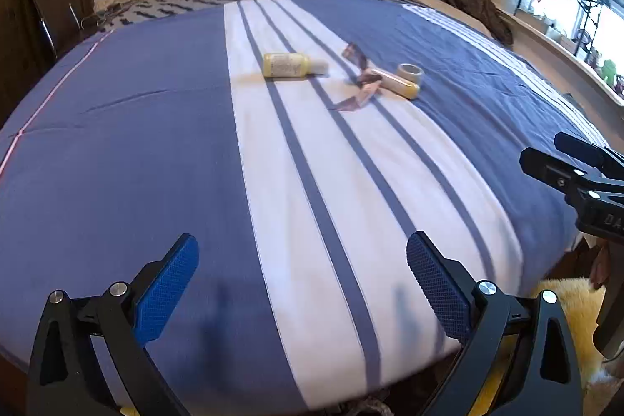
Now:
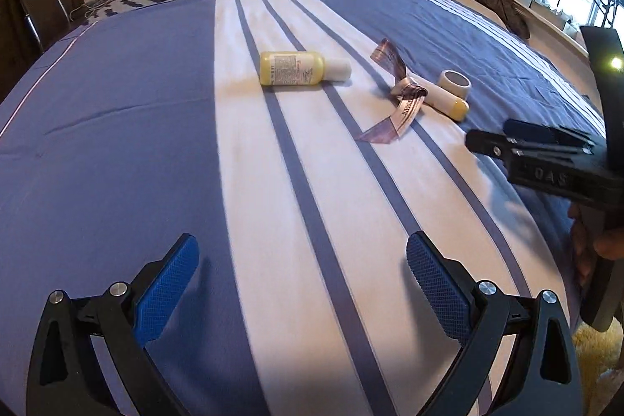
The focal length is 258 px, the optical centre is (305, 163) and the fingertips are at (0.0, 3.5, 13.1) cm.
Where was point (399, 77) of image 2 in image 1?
[362, 68]
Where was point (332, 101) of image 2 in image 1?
[314, 88]
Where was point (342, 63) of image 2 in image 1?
[322, 61]
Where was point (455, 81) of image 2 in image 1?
[409, 70]
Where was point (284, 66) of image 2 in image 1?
[280, 63]
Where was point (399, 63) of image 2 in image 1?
[362, 58]
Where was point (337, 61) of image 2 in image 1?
[318, 59]
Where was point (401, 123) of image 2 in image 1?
[362, 98]
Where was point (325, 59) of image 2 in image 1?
[310, 58]
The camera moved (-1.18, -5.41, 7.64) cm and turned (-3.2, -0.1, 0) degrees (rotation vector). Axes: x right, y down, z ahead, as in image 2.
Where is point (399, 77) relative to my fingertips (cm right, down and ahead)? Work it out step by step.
In image 1: (362, 68)
Lens distortion: too large to triangulate
Depth ≈ 20.5 cm
Right of the camera ≈ 8.2 cm
Down from the camera ≈ -7.5 cm
From the fingertips = (right, down, depth) − fingertips = (8.2, -7.5, 20.5) − (0.0, 3.5, 13.1) = (8.2, -11.0, 7.4) cm
Between the fingers? no
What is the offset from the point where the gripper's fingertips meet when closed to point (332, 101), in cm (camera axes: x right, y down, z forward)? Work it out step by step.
In image 1: (314, 88)
Lens distortion: too large to triangulate
Depth ≈ 21.1 cm
Right of the camera ≈ 2.3 cm
Down from the camera ≈ -5.2 cm
From the fingertips = (right, down, depth) − fingertips = (2.3, -5.2, 21.1) − (0.0, 3.5, 13.1) = (2.3, -8.7, 8.0) cm
Between the fingers? no
